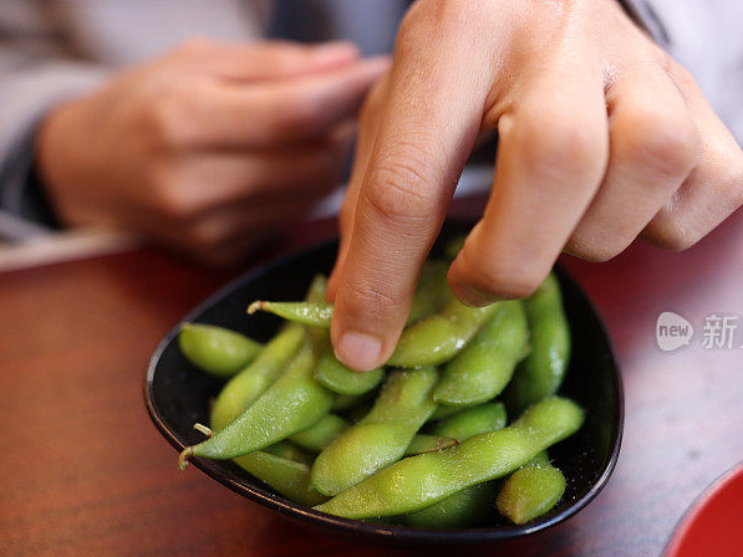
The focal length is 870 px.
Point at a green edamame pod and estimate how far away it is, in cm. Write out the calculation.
Position in the image: (458, 464)
Opposite edges: (324, 511), (583, 414)
Size in pixels = √((583 − 324)² + (511 − 414)²) = 277 px
Real size ≈ 6.3 cm
Depth = focal length × real size / size in pixels = 870 × 6.3 / 277 = 19.8 cm
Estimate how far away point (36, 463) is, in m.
0.254
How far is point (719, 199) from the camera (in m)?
0.188
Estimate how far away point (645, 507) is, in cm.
22.4
